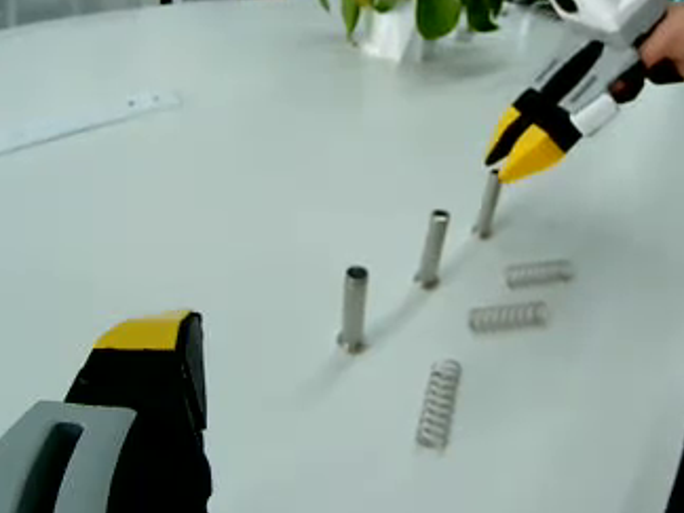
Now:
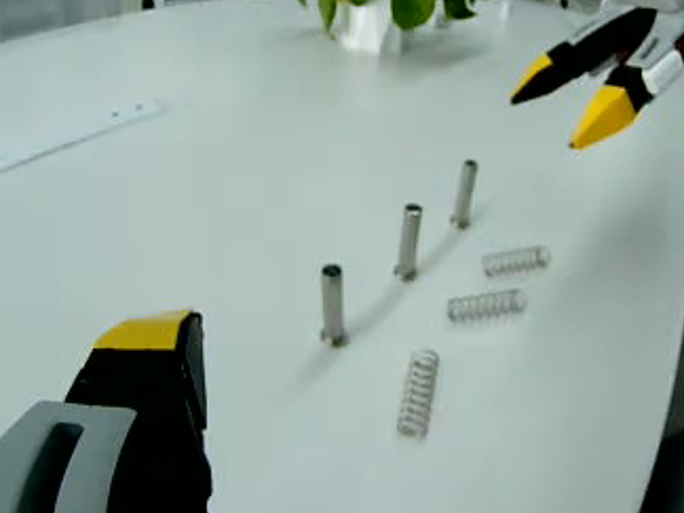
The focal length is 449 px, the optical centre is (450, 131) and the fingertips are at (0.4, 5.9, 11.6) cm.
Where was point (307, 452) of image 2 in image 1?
[320, 461]
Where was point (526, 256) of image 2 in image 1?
[549, 269]
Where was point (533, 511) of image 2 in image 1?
out of view
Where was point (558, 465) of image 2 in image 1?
[579, 480]
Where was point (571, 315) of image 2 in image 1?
[593, 330]
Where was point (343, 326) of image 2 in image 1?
[363, 331]
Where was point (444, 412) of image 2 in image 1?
[464, 424]
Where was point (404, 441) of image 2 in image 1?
[422, 452]
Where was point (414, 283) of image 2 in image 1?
[436, 292]
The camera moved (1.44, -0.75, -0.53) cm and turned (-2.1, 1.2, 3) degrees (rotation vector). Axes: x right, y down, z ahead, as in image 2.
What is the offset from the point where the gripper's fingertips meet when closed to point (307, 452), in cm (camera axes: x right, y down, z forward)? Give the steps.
In image 1: (320, 461)
Lens distortion: too large to triangulate
Estimated depth ≈ 17.1 cm
Right of the camera ≈ -7.1 cm
Down from the camera ≈ 15.8 cm
Offset = (right, down, depth) - fingertips = (-7.1, 15.8, 17.1) - (0.4, 5.9, 11.6) = (-7.5, 9.9, 5.5) cm
Is that point where the fingertips would close? no
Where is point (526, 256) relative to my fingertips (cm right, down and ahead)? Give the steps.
In image 1: (549, 269)
Lens distortion: too large to triangulate
Estimated depth ≈ 33.6 cm
Right of the camera ≈ 5.9 cm
Down from the camera ≈ 9.7 cm
Offset = (right, down, depth) - fingertips = (5.9, 9.7, 33.6) - (0.4, 5.9, 11.6) = (5.5, 3.8, 22.0) cm
Is that point where the fingertips would close? no
